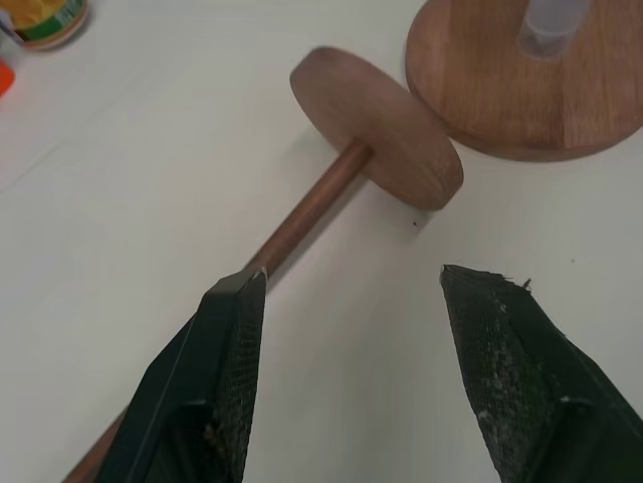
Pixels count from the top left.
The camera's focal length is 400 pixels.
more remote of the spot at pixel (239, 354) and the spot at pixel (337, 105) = spot at pixel (337, 105)
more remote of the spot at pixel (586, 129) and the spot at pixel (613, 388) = spot at pixel (586, 129)
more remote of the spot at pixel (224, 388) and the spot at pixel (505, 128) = spot at pixel (505, 128)
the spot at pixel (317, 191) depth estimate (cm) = 17.6
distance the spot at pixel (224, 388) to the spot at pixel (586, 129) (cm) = 21.8
